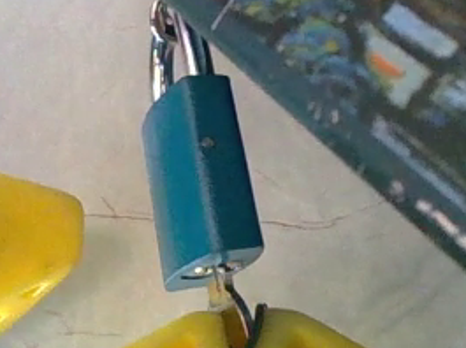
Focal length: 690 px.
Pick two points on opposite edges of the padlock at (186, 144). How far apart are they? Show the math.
Physical size ≈ 1.5 cm
Edge pixels: (145, 151), (241, 137)
Apparent size = √((241 − 145)² + (151 − 137)²) = 97 px
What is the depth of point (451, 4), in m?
0.05
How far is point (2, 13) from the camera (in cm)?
23.7
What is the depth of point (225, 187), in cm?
9.2
